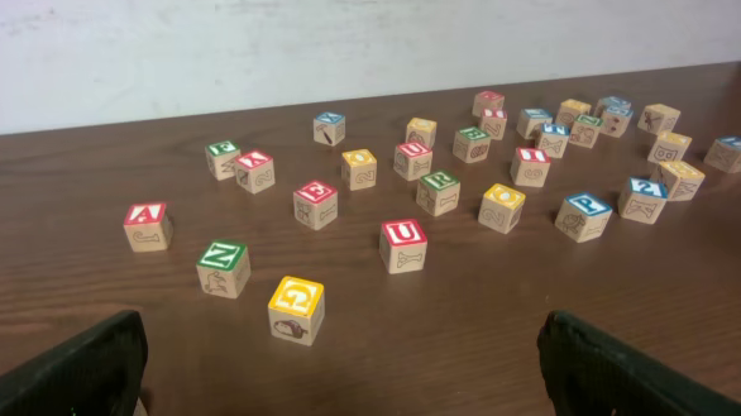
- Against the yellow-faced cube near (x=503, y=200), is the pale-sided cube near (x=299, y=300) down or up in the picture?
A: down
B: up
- A
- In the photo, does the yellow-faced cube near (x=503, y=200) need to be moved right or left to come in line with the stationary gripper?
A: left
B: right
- A
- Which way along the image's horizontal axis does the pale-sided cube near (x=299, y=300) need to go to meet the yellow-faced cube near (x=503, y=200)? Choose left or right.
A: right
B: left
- A
